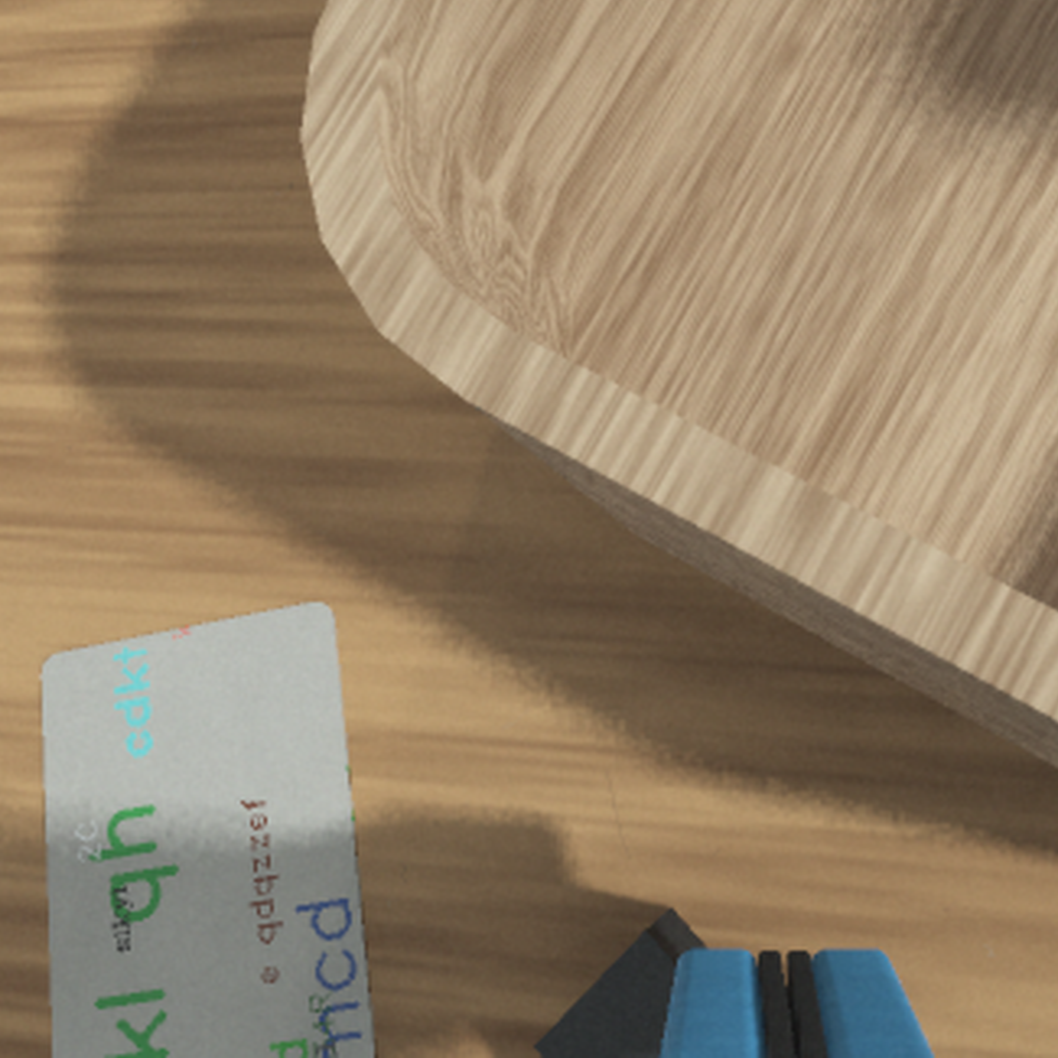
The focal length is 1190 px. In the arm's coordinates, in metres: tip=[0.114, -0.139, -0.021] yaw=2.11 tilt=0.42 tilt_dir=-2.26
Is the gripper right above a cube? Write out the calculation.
Cube: at (626, 1001)
Spot straight below the gripper: (806, 959)
Gap right in the picture ≈ -0.022 m
Gap up in the picture ≈ -0.002 m
Picture right, in the arm's axes = (cos(yaw), sin(yaw)) = (cos(2.11), sin(2.11)) = (-0.513, 0.858)
Picture up, in the arm's axes = (-sin(yaw), cos(yaw)) = (-0.858, -0.513)
Move = gap right · picture right + gap up · picture up = -0.022 · (-0.513, 0.858) + (-0.002) · (-0.858, -0.513) = (0.013, -0.018) m
Target = tip + move = (0.114, -0.139) + (0.013, -0.018) = (0.127, -0.157) m
Length of the move = √(0.013² + (-0.018)²) = 0.022 m
Lined up (within 0.02 m)? 0.022 ≥ 0.02, so no
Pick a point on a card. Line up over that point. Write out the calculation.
Card: at (203, 844)
Spot straight below the gripper: (806, 959)
Gap right in the picture ≈ -0.096 m
Gap up in the picture ≈ 0.014 m
Picture right, in the arm's axes = (cos(yaw), sin(yaw)) = (cos(2.11), sin(2.11)) = (-0.513, 0.858)
Picture up, in the arm's axes = (-sin(yaw), cos(yaw)) = (-0.858, -0.513)
Move = gap right · picture right + gap up · picture up = -0.096 · (-0.513, 0.858) + 0.014 · (-0.858, -0.513) = (0.037, -0.090) m
Target = tip + move = (0.114, -0.139) + (0.037, -0.090) = (0.151, -0.229) m
Length of the move = √(0.037² + (-0.090)²) = 0.097 m
Lined up to begin with (within 0.02 m)? 0.097 ≥ 0.02, so no
